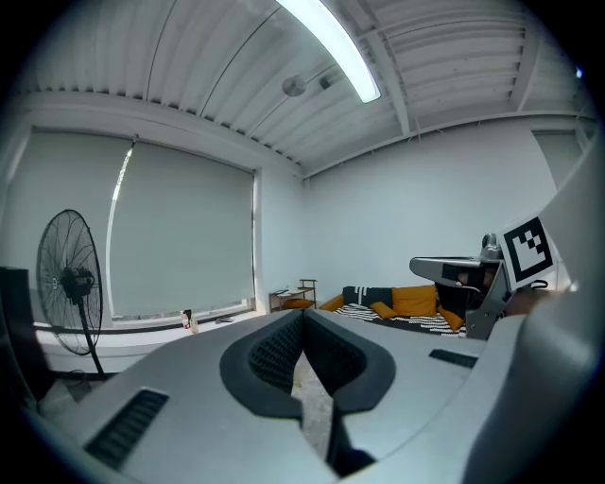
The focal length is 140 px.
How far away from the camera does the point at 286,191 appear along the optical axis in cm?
274.3

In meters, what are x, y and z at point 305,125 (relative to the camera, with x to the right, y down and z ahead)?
(0.030, -1.760, 1.928)

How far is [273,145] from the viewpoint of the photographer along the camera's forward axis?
232.7 cm

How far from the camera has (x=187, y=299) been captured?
1.418m

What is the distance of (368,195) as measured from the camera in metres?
2.316

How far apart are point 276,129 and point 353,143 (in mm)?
1394

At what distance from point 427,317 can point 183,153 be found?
3942 millimetres

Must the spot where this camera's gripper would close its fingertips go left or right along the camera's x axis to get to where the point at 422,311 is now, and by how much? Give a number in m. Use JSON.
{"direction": "right", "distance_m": 1.515}

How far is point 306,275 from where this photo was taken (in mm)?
2815

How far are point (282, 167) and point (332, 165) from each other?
100.6 centimetres

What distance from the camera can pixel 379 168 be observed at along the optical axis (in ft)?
7.208

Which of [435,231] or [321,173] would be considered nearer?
[435,231]

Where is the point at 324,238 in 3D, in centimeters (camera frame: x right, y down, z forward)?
(41.3, 4.0, 282.1)

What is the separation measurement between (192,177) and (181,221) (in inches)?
26.17

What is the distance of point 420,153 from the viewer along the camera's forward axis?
1.746 metres

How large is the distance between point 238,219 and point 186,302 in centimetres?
138.5

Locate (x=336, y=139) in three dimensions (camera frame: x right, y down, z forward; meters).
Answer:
(0.579, -1.755, 2.263)

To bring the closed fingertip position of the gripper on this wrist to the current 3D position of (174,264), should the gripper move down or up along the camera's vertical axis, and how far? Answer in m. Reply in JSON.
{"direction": "down", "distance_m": 0.283}

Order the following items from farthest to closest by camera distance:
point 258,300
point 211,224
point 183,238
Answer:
point 258,300, point 211,224, point 183,238

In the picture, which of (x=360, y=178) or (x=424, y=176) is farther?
(x=360, y=178)

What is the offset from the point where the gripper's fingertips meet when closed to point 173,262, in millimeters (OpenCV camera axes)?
(-1587, 259, 1258)

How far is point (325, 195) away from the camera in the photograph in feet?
9.502

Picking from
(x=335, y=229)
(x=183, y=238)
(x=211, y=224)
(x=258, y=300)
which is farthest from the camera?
(x=335, y=229)

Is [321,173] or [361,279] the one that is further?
[321,173]

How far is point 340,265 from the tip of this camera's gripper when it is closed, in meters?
2.566

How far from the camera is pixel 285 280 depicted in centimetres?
238.7

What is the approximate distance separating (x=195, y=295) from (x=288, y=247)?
1.644 m
